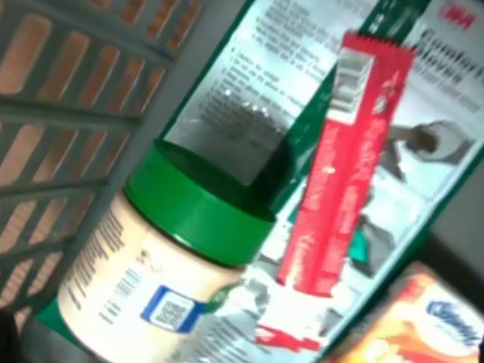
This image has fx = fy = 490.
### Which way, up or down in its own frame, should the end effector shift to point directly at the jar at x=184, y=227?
down

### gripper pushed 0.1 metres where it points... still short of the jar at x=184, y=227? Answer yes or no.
no

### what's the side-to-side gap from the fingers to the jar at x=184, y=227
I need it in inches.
1 inch to the left

